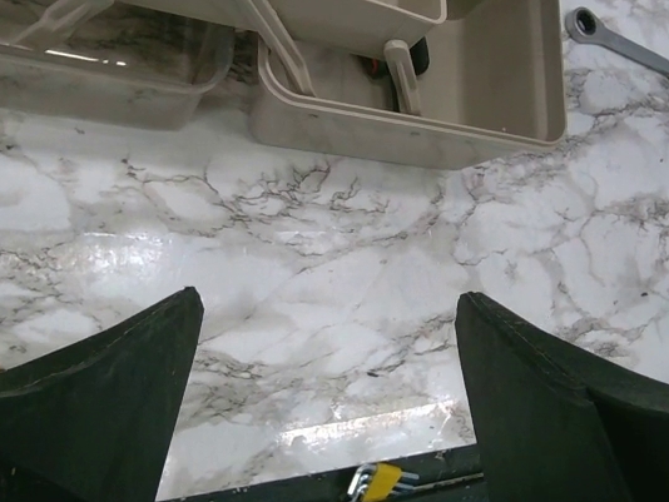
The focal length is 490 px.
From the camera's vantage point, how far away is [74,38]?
0.333 m

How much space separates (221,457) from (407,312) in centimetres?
17.2

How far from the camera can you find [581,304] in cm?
45.7

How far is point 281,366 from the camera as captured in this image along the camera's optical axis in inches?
13.78

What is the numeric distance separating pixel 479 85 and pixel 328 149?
0.150m

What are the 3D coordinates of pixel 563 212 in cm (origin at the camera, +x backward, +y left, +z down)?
(-46.6, -22.2, -3.8)

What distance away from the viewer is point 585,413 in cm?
6.9

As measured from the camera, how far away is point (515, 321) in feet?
0.370

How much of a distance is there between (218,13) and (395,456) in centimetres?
31.8

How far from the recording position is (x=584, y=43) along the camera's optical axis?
511mm

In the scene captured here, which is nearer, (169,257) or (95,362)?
(95,362)

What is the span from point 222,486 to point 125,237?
0.176m

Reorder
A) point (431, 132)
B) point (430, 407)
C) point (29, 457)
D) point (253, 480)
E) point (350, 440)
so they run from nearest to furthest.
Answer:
point (29, 457) → point (431, 132) → point (253, 480) → point (350, 440) → point (430, 407)

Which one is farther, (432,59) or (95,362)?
(432,59)

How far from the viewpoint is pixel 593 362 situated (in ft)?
0.290

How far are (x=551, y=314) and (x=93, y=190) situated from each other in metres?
0.388

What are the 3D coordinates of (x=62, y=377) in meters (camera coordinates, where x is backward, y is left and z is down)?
(-0.084, 0.046, 0.021)

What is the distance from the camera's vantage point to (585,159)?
0.487 m

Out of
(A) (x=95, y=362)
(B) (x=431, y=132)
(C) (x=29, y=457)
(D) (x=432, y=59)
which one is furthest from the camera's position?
(D) (x=432, y=59)

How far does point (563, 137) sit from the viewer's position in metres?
0.323

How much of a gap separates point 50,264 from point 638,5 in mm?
659

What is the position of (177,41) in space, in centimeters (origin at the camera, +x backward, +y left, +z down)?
(-35.6, 11.4, -15.2)
